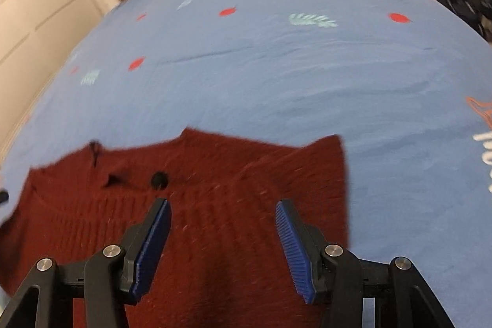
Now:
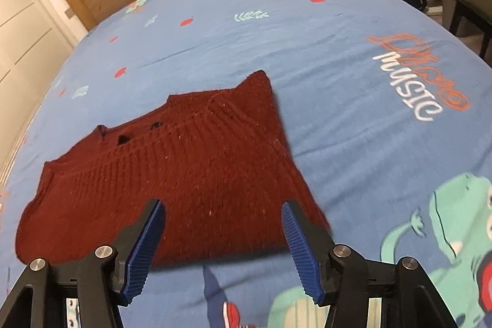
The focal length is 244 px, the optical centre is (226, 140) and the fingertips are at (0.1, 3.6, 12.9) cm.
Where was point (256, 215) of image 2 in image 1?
out of view
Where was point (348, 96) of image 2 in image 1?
[441, 200]
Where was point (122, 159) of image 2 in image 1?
[103, 225]
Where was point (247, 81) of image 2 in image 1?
[311, 152]
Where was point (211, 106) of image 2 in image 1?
[242, 186]
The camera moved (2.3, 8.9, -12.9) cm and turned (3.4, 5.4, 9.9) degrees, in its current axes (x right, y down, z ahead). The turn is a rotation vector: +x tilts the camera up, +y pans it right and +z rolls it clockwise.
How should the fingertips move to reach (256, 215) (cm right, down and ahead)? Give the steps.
Match in image 1: out of view, so can't triangulate
Estimated depth ~ 20.5 cm
Right of the camera ~ 2.7 cm
Down from the camera ~ 6.6 cm
From the fingertips = (right, down, depth) - fingertips = (2.7, 6.6, 20.5) - (0.1, 3.6, 12.9) = (2.6, 3.0, 7.6) cm
If I closed now, would that point be between the fingertips? no
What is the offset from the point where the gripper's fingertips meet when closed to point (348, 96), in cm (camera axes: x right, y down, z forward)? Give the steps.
Match in image 1: (441, 200)
Lens distortion: too large to triangulate
Estimated depth ~ 29.2 cm
Right of the camera ~ 16.3 cm
Down from the camera ~ -5.8 cm
From the fingertips = (right, down, depth) - fingertips = (16.3, -5.8, 29.2) - (0.1, 3.6, 12.9) = (16.2, -9.4, 16.3) cm
If I closed now, would that point be between the fingertips? no
